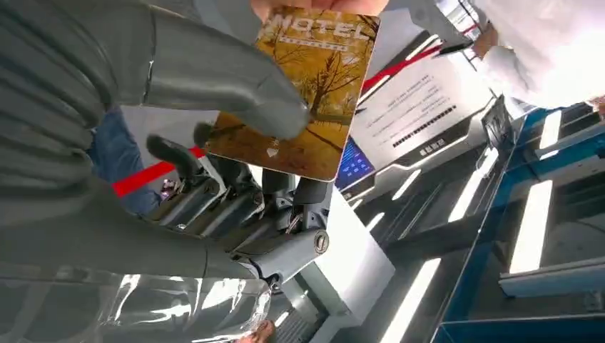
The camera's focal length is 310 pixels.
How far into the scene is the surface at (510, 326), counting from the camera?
1.931 m
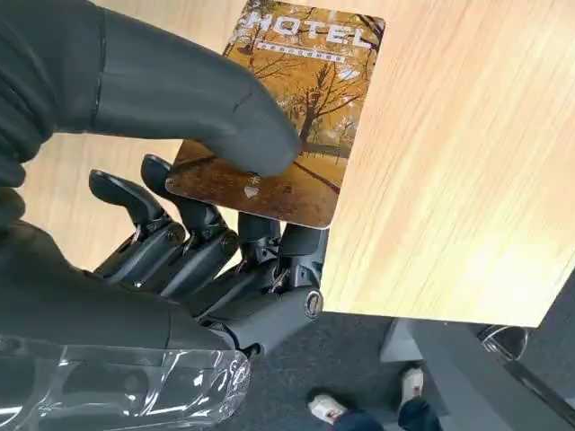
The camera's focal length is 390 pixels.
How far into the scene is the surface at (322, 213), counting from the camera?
0.119 m
